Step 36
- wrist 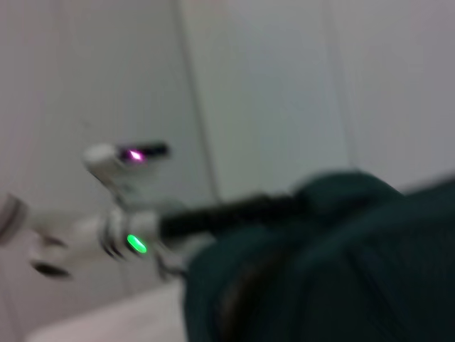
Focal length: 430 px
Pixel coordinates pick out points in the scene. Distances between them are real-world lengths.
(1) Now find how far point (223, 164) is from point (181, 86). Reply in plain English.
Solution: Estimated: 0.29 m.
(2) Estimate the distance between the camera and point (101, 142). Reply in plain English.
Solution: 1.29 m.
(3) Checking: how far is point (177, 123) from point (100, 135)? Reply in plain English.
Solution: ~0.23 m
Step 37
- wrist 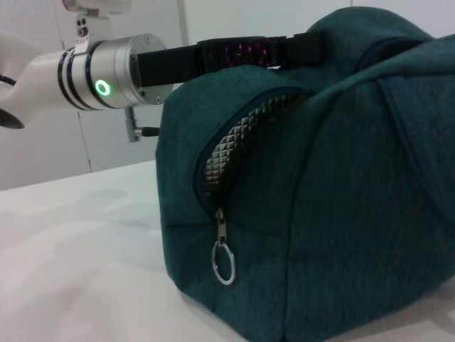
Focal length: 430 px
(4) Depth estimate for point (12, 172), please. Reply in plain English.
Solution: 1.25 m, roughly.
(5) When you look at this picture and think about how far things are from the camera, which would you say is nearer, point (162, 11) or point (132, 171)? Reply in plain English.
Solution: Point (132, 171), it seems.
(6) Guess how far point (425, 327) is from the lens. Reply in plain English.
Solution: It's about 0.31 m away.
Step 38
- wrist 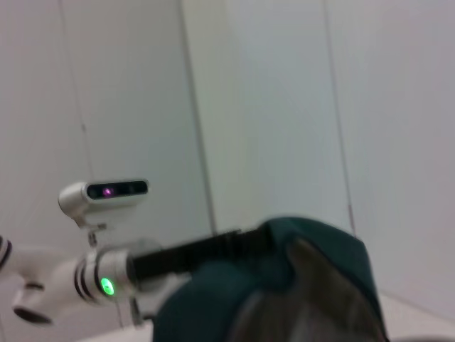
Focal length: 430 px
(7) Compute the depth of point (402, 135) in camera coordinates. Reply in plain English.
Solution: Close to 0.58 m.
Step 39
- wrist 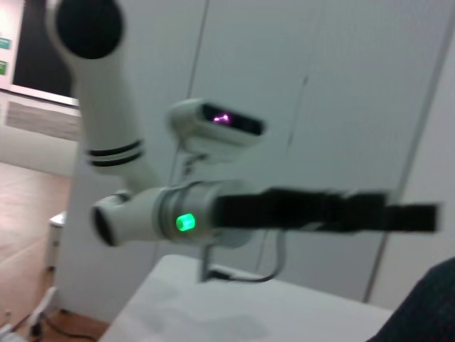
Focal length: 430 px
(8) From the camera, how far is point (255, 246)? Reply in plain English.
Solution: About 1.32 m from the camera.
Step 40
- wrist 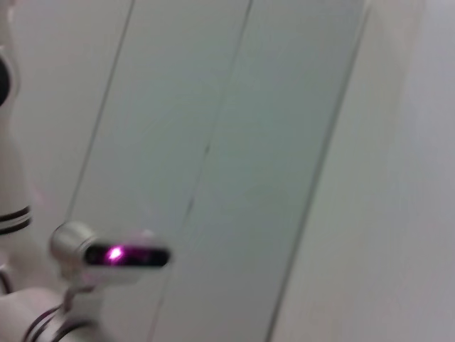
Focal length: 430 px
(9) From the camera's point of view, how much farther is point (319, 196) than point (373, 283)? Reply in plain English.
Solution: By about 0.36 m.
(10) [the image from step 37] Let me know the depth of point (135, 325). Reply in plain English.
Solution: Around 0.34 m.
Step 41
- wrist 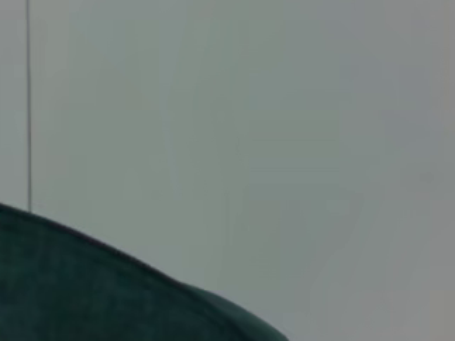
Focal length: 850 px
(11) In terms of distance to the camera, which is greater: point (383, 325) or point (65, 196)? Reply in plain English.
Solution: Point (65, 196) is further.
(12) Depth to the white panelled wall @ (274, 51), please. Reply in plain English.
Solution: The white panelled wall @ (274, 51) sits about 0.46 m away.
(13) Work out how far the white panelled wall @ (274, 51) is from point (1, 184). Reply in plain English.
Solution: Best guess: 0.26 m.
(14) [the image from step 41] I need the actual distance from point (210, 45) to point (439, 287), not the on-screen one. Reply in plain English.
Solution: Best guess: 0.18 m.
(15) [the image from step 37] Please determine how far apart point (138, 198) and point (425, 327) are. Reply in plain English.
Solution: approx 0.39 m
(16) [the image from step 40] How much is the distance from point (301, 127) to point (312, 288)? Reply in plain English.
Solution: 0.45 m
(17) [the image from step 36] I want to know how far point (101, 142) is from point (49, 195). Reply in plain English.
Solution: It comes to 0.21 m.
